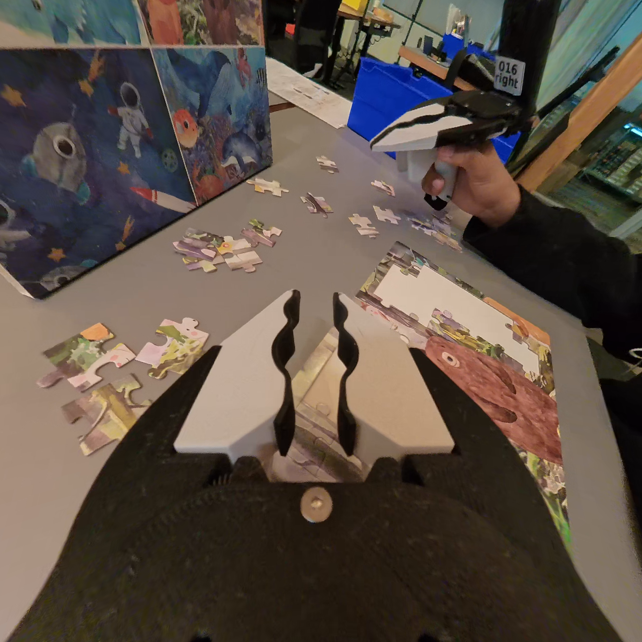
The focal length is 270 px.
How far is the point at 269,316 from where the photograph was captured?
111 mm

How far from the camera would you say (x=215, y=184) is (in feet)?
0.908

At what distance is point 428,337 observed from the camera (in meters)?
0.259

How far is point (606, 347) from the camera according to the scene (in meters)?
0.373

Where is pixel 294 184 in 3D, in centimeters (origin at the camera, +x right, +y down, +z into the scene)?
(-3.4, -18.0, 35.4)

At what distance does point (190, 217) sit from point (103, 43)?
116 millimetres

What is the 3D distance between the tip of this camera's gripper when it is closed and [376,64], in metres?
0.572

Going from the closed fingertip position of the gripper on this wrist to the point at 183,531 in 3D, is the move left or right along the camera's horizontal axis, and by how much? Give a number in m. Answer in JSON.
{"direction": "left", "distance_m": 0.024}

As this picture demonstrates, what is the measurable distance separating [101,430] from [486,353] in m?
0.310

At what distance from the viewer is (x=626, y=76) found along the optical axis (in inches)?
69.63

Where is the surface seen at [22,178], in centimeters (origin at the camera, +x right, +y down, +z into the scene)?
(-16.1, -7.7, 14.6)

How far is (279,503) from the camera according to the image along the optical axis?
50 mm

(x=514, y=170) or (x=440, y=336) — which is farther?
(x=514, y=170)

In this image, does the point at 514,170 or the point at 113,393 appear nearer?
the point at 113,393

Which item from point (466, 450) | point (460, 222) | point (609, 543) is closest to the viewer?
point (466, 450)

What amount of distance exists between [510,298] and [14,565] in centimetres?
45.8

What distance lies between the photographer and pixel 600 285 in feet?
1.142

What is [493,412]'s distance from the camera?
8.99 inches

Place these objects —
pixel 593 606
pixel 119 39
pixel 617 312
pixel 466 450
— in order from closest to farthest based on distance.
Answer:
pixel 593 606 → pixel 466 450 → pixel 119 39 → pixel 617 312

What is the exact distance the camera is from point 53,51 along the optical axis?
14.3 cm

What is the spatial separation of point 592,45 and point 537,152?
4.055 meters

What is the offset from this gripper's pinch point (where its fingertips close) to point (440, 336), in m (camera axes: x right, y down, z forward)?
(0.118, 0.030, 0.113)

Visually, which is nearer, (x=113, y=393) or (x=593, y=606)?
(x=593, y=606)

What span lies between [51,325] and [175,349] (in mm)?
71

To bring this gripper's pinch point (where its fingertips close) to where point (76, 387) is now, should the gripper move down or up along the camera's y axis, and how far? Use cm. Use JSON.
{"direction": "down", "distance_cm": 5.1}

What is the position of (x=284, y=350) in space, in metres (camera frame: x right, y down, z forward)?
(-0.013, 0.010, 0.096)

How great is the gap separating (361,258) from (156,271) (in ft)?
0.652
